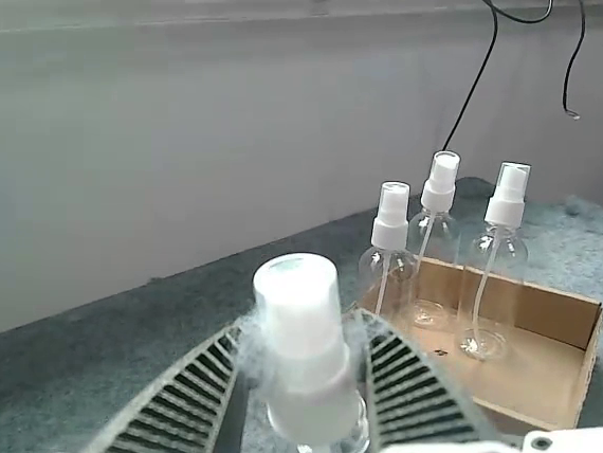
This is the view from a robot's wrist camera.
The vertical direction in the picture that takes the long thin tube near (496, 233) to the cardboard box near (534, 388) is down.
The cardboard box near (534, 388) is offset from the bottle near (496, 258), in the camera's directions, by 2.6 cm right, 9.0 cm down and 0.0 cm forward.
